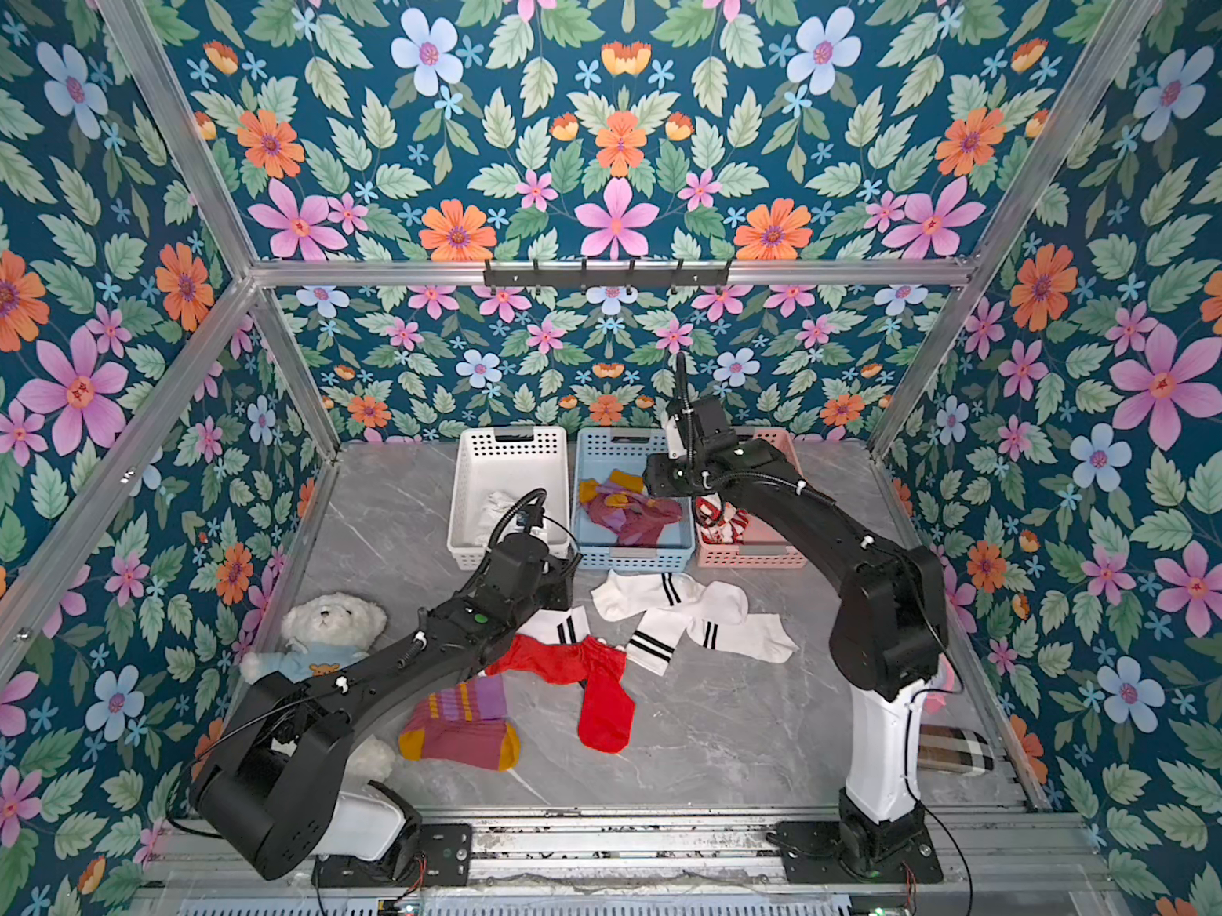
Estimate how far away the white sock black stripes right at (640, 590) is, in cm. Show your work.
Actual size ≈ 16.8 cm
Edge pixels: (593, 602), (687, 578)
Size in pixels = √((687 - 593)² + (602 - 578)²) = 97 px
Focal length ≈ 570 px
Depth = focal length · actual size / size in pixels = 570 · 16.8 / 97 = 98.7 cm
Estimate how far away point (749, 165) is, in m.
0.834
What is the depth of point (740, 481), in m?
0.665
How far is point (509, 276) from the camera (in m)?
0.935
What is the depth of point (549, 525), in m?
1.088
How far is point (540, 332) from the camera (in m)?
1.057
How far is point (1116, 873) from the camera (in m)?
0.735
